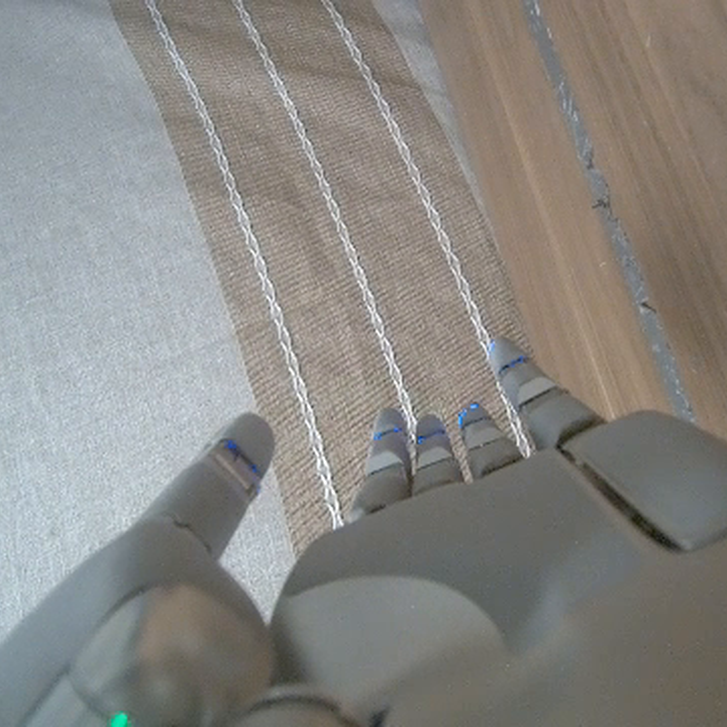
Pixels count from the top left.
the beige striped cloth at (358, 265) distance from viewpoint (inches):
20.9
